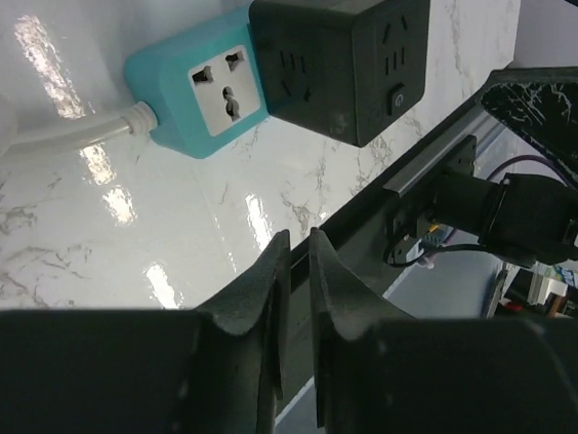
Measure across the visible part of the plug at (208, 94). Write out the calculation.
Real span ≈ 5.4 cm
Opposite edges: (181, 33), (229, 141)
Span in pixels = √((229 - 181)² + (141 - 33)²) = 118 px
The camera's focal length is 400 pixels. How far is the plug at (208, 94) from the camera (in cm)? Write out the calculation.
Distance from the camera = focal length · real span / span in pixels = 400 · 5.4 / 118 = 18.3 cm
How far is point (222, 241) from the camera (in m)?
0.257
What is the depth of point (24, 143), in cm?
16.0
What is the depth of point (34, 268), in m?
0.177
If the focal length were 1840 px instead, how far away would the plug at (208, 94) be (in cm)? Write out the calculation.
Distance from the camera = focal length · real span / span in pixels = 1840 · 5.4 / 118 = 84.2 cm
